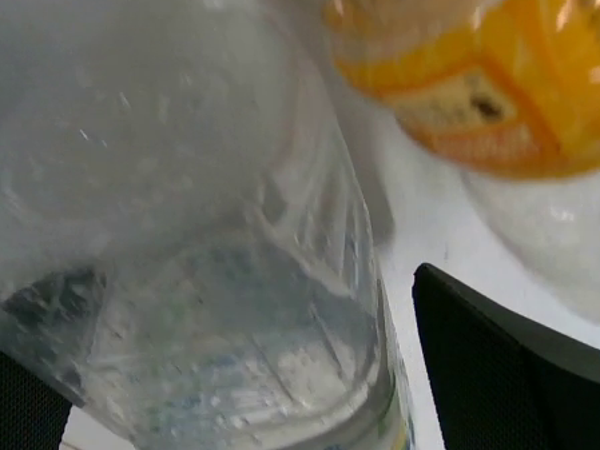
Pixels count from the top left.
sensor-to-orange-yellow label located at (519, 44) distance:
59 millimeters.
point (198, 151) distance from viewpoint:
126 millimeters.
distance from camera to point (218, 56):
111 millimeters.
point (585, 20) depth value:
57 millimeters.
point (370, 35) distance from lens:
74 millimeters.
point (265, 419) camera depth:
115 millimeters.
